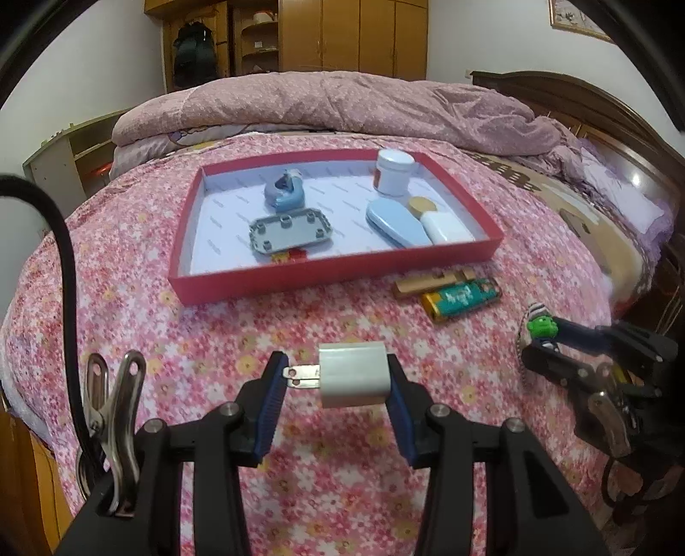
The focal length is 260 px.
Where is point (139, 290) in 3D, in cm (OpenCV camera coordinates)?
(-16.3, -0.2, 17.8)

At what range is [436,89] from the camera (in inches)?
24.03

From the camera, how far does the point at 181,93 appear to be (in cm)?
56.9

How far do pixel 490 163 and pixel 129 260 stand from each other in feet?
2.512

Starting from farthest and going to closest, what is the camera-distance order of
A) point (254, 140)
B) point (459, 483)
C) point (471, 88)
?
point (471, 88), point (254, 140), point (459, 483)

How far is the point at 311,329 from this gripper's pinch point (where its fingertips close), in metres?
0.044

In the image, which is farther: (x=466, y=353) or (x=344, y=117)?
(x=344, y=117)

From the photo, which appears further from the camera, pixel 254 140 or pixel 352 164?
pixel 254 140

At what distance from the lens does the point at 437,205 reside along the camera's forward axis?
273 mm

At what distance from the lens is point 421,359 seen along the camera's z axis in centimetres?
16.4

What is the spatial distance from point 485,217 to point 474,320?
0.115 metres

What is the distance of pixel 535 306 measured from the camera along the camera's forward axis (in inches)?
5.96

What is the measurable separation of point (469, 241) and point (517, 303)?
0.256 ft

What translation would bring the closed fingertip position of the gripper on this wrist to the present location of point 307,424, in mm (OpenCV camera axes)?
(-14, 39, 3)

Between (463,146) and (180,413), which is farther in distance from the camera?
(463,146)

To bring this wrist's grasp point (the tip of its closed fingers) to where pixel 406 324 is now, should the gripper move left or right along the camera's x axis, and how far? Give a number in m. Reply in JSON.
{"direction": "right", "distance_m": 0.052}

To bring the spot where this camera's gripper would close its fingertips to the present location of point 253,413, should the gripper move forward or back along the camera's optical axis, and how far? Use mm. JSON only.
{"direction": "back", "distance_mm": 57}

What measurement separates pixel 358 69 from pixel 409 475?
3.130 meters

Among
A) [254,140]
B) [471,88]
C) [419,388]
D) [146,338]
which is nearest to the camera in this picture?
[419,388]

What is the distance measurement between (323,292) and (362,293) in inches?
1.13

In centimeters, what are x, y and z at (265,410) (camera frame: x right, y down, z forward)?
(-2.2, 3.8, 7.7)

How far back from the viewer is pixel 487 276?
21.5cm

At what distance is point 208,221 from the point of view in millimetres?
230

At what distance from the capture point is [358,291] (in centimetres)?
19.2

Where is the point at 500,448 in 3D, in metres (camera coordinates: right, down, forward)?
(0.051, 0.048, 0.058)

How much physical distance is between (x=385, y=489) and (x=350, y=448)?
0.032 meters

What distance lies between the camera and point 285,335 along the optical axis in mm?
168
